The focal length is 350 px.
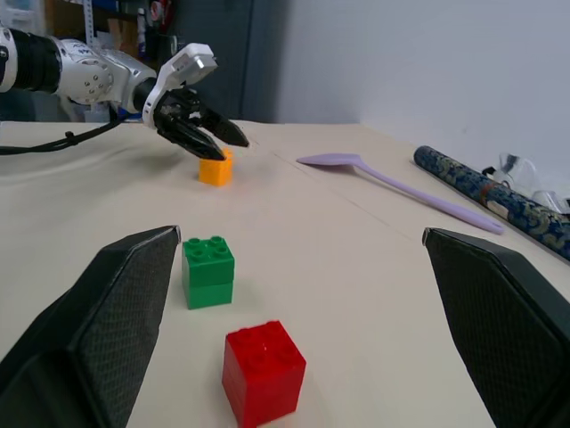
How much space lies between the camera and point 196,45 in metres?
0.389

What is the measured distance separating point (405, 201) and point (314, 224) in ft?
0.548

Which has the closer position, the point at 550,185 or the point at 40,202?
the point at 40,202

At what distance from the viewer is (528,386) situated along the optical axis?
6.1cm

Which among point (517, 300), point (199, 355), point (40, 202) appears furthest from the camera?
point (40, 202)

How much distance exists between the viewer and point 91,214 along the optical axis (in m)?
0.334

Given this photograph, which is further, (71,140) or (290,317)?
(71,140)

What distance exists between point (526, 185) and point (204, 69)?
53.3cm

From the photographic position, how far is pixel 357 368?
0.695ft

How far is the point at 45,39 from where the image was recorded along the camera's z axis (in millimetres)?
365

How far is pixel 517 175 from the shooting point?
1.998 ft

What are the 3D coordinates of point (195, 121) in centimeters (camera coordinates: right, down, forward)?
(-10.7, -11.5, 44.4)

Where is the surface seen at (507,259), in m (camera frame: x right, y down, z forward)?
(0.045, 0.009, 0.070)

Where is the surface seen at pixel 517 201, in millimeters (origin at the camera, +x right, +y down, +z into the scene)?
(314, -16, 465)

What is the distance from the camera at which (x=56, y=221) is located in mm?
316

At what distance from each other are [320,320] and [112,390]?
198 mm

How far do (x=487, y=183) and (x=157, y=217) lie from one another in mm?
462

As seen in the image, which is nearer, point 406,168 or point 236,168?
point 236,168

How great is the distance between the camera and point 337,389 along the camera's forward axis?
0.198 meters

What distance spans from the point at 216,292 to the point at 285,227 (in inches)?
5.47

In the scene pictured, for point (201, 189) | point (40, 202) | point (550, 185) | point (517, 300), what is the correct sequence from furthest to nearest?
point (550, 185)
point (201, 189)
point (40, 202)
point (517, 300)

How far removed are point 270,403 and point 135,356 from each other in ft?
0.393

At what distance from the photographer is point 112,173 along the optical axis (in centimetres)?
42.4
